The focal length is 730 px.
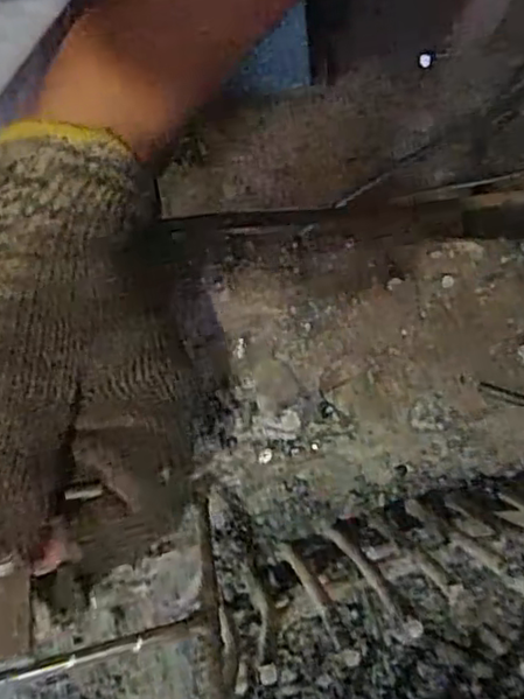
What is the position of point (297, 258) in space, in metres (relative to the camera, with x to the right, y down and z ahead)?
(0.015, -0.041, 0.323)

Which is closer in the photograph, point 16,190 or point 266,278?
point 16,190

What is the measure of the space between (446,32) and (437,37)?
0.021 meters

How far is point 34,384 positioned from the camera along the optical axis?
0.216 m

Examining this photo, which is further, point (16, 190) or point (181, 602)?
point (181, 602)

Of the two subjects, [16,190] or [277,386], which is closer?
[16,190]

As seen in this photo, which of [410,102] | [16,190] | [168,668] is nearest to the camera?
[16,190]

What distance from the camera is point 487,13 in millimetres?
1144

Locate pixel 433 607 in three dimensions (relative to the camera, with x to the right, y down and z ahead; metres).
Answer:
(0.069, 0.103, 0.315)

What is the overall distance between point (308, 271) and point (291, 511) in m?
0.102

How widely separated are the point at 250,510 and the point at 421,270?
127 millimetres

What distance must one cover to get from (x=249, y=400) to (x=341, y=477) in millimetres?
51

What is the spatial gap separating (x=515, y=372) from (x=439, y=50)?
1.116m

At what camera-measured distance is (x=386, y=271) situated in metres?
0.321

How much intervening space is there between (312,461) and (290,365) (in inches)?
1.61

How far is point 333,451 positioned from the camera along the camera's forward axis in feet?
1.048

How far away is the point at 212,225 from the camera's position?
1.048 feet

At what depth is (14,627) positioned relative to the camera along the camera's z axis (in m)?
0.225

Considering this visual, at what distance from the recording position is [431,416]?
0.323 metres

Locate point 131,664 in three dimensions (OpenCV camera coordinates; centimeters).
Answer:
(-5.2, 12.4, 31.0)

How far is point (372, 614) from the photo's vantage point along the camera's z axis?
12.30 inches

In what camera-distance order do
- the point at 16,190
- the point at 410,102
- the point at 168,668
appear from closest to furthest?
the point at 16,190 → the point at 168,668 → the point at 410,102

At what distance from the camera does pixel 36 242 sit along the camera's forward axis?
226 mm
